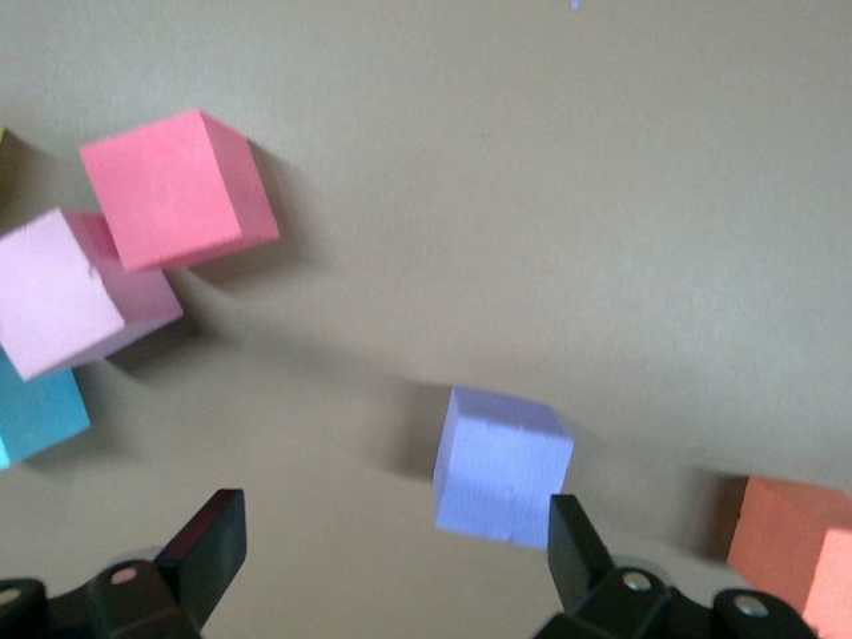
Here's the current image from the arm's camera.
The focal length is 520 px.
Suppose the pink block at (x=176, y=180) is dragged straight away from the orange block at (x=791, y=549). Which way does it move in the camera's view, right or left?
left

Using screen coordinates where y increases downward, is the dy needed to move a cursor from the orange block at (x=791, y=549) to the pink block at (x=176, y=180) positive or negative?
negative

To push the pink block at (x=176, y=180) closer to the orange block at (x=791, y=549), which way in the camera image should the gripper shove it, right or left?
right

